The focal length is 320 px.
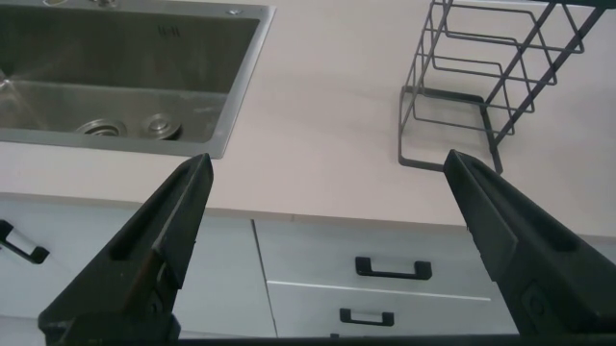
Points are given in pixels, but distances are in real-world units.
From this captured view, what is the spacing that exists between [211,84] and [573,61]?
2.130 ft

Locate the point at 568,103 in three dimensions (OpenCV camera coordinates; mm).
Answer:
(360, -105, 424)

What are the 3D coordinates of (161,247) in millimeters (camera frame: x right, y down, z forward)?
(-38, 18, 82)

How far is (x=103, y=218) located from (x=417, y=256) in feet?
1.239

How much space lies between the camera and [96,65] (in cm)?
65.7

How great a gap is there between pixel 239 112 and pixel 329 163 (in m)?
0.139

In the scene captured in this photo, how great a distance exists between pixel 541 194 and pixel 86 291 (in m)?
0.417

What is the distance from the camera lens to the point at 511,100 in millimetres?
408

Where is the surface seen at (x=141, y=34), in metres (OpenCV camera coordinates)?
(-0.320, -0.283, 0.602)

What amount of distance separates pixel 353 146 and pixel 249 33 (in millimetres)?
345

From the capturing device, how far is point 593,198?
34.3 cm

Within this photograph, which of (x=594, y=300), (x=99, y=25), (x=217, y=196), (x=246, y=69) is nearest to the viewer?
(x=594, y=300)

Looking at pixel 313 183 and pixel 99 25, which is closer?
pixel 313 183

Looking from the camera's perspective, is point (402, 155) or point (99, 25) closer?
point (402, 155)

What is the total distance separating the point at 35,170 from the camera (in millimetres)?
335

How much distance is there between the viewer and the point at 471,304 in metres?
0.527

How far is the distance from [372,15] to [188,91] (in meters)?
0.410

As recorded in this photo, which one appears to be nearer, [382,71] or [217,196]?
[217,196]

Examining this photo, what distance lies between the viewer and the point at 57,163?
0.341 metres

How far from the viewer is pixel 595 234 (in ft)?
1.053

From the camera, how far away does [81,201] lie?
32.0 cm

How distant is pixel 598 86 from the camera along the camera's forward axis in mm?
444

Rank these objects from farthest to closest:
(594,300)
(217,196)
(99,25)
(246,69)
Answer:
1. (99,25)
2. (246,69)
3. (217,196)
4. (594,300)
